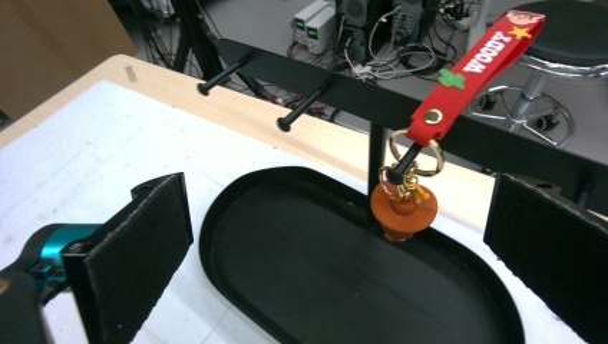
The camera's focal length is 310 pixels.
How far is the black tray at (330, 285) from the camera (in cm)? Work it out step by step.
Actual span ≈ 25.9 cm
Edge pixels: (201, 253), (479, 258)
Span in pixels = √((479 - 201)² + (258 - 253)²) = 278 px
Distance = focal length × actual span / span in pixels = 310 × 25.9 / 278 = 28.9 cm
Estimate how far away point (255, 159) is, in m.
0.401
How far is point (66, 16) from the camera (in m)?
1.486
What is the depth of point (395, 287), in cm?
28.5
